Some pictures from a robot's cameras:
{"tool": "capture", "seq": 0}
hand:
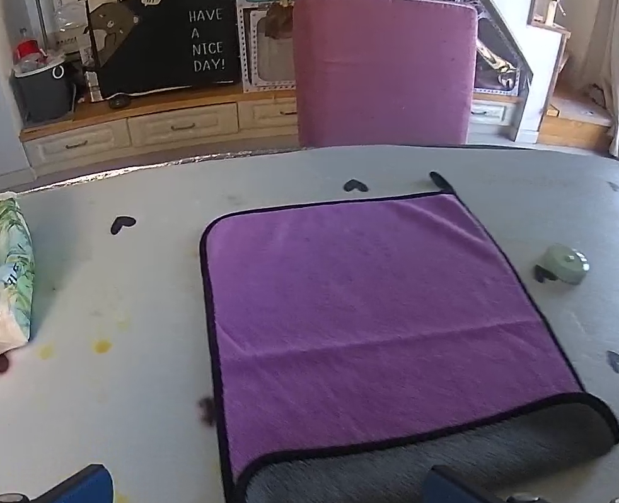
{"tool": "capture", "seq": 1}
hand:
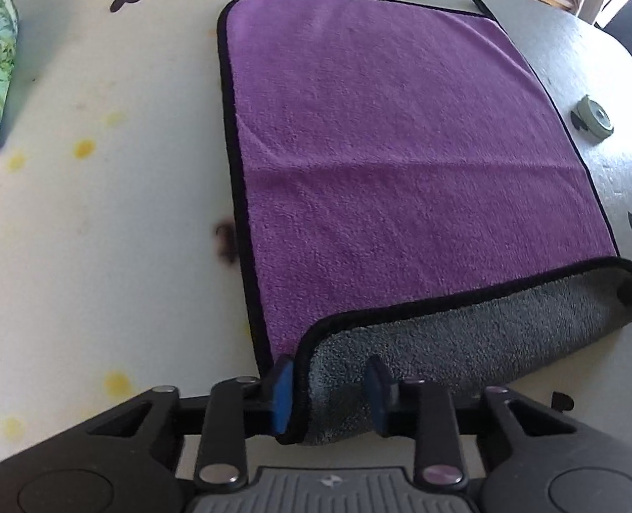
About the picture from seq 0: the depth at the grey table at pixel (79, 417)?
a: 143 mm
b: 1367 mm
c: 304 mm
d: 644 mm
c: 304 mm
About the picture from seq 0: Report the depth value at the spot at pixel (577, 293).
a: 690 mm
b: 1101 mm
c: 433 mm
c: 433 mm
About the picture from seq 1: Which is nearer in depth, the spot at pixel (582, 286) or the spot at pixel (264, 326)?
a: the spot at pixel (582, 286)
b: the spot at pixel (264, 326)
b: the spot at pixel (264, 326)
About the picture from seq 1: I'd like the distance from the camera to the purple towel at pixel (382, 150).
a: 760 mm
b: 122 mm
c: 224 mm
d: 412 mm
c: 224 mm
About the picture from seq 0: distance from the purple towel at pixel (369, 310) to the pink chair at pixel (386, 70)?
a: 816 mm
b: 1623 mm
b: 1623 mm
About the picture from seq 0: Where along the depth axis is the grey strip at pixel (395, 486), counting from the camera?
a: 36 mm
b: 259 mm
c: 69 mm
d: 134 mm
b: 259 mm
